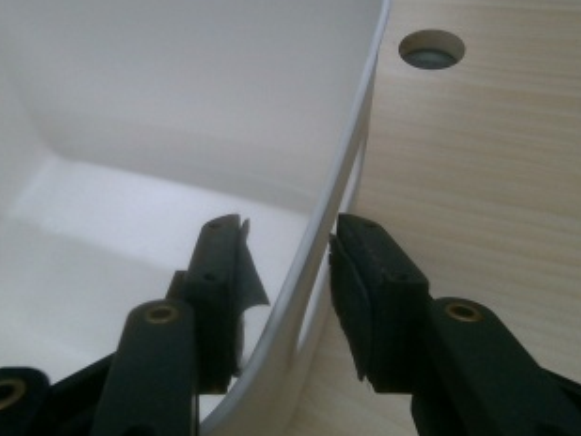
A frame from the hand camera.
Seen from the camera, the point at column 448, row 38 lies further off than the point at column 81, row 196 by about 2.5 in.
The estimated distance from the point at column 311, row 181 to the point at column 412, row 49 is 6.7 in.
From the viewpoint of this photo, the point at column 311, row 181 is 10.2 in away.
The distance separating the point at column 326, row 62 and the point at column 170, row 269 is roughly 5.9 in.
The straight-line distance between the point at column 158, row 327 and the point at column 448, row 38 is 13.9 in.
Relative to the camera, the point at column 170, row 269 is deeper than the point at column 158, row 327 by 7.1 in.
Weighing the point at column 412, row 49 against the point at column 326, row 62 for camera distance, the nearer is the point at column 326, row 62.
